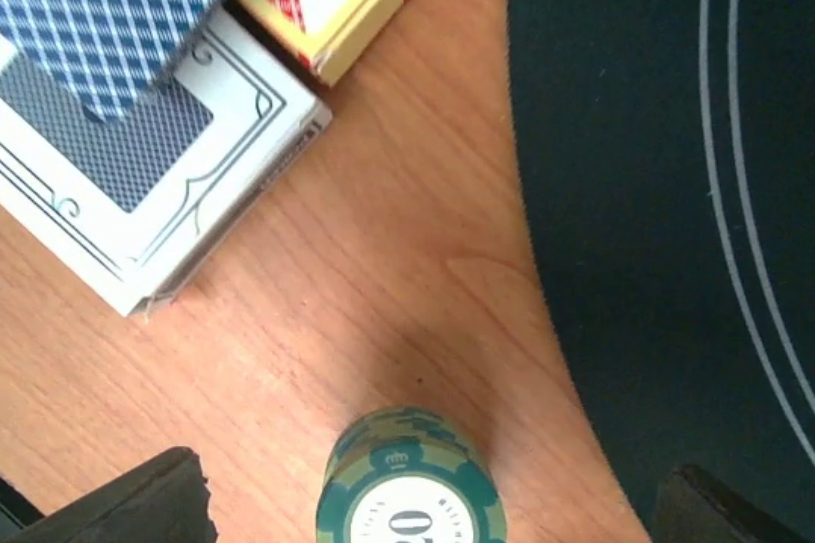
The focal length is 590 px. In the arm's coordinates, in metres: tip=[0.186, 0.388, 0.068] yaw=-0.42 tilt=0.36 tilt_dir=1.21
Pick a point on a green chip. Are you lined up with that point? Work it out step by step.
Green chip: pixel (412, 528)
Spot straight below the gripper: (442, 427)
Offset right in the image: about -0.005 m
Offset up in the image: about -0.020 m
Image right, in the arm's axes = (cos(yaw), sin(yaw)) = (cos(-0.42), sin(-0.42)) = (0.913, -0.408)
Image up, in the arm's axes = (-sin(yaw), cos(yaw)) = (0.408, 0.913)
Move = offset right * image right + offset up * image up = -0.005 * (0.913, -0.408) + (-0.020) * (0.408, 0.913) = (-0.013, -0.016) m
Target = tip + move = (0.186, 0.388) + (-0.013, -0.016) = (0.173, 0.372) m
Distance to move = sqrt((-0.013)^2 + (-0.016)^2) = 0.021 m
Lined up (within 0.02 m)? 0.021 >= 0.02, so no
